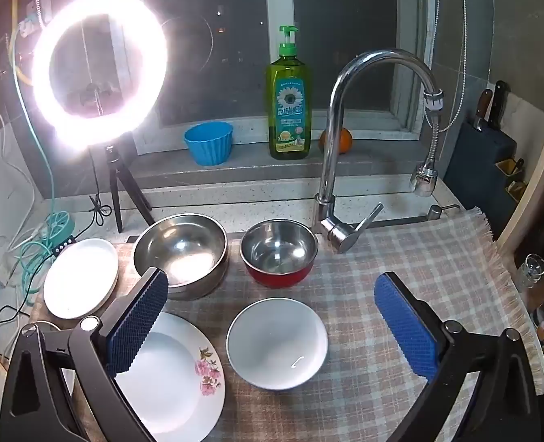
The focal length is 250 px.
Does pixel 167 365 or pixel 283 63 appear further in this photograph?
pixel 283 63

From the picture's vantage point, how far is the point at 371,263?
0.387 metres

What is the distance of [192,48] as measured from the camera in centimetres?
44.9

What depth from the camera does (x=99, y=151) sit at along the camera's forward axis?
0.465m

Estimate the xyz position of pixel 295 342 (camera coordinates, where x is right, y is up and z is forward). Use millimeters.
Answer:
(29, -148, 279)

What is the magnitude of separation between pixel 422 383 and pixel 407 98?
679 mm

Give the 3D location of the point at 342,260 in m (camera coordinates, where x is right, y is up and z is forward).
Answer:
(0.115, -0.066, 0.396)

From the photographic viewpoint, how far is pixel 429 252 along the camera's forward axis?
39.0 centimetres

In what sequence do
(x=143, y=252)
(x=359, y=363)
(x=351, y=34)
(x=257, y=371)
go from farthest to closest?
(x=351, y=34) > (x=143, y=252) > (x=359, y=363) > (x=257, y=371)

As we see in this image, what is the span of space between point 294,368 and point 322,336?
5.0 centimetres

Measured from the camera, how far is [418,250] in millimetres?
397

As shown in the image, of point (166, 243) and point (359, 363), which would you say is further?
point (166, 243)

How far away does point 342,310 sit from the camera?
330mm

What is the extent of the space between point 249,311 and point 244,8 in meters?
0.575

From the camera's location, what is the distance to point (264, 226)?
39.1 centimetres

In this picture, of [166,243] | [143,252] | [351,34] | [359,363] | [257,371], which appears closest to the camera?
[257,371]

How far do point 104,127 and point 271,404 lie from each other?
18.73 inches

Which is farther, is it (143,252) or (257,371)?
(143,252)

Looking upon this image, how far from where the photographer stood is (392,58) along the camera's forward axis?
0.793ft

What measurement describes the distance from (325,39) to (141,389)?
736 mm

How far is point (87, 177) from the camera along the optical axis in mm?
505

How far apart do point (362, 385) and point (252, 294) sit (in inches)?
7.99

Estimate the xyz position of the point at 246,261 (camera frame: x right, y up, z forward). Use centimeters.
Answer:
(-3.3, -5.4, 33.2)
